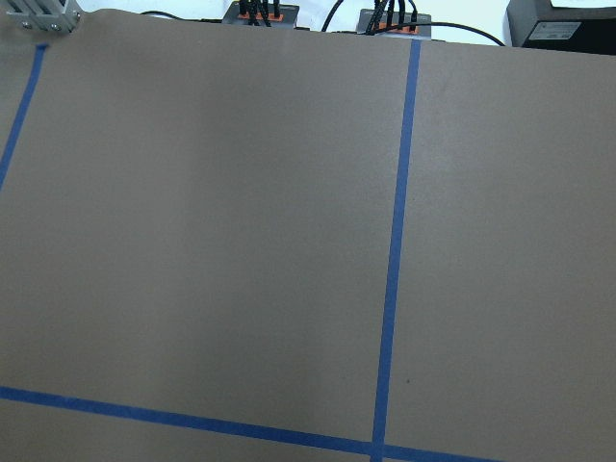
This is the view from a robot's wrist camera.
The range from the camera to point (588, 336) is 38.3 centimeters.
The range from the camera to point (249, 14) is 51.9 centimeters.
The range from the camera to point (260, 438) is 37.2 centimeters.
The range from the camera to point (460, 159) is 43.2 centimeters.
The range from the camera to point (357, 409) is 37.5 centimeters.
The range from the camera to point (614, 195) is 41.6 centimeters.
